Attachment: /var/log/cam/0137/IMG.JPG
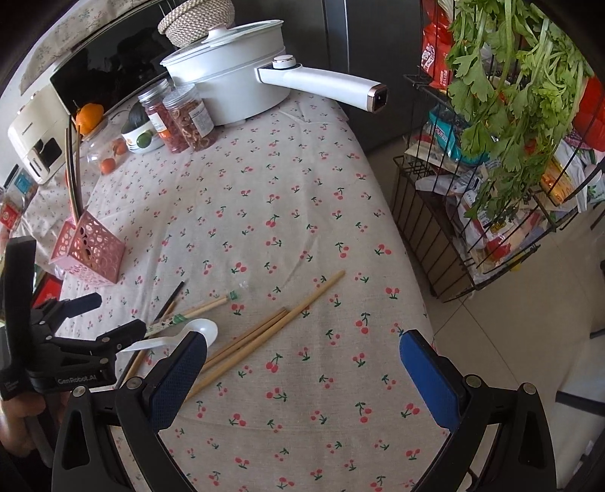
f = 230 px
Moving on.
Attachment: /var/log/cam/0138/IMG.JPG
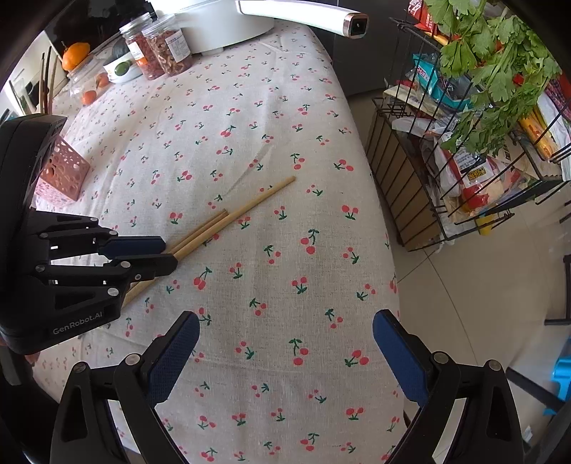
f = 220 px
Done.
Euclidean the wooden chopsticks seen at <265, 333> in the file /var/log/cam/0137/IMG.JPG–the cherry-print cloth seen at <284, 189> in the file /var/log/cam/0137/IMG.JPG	18 cm
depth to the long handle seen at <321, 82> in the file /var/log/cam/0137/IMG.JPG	23 cm
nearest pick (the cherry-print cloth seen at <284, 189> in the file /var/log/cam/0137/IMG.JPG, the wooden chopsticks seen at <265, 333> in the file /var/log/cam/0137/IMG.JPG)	the wooden chopsticks
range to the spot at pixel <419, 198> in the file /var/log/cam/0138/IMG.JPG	31 cm
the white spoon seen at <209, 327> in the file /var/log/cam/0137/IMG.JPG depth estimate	20 cm
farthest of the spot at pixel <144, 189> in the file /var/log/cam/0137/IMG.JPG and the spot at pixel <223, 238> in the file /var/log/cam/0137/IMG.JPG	the spot at pixel <144, 189> in the file /var/log/cam/0137/IMG.JPG
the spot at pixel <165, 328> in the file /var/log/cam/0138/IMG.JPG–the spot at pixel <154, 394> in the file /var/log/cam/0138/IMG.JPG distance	11 cm
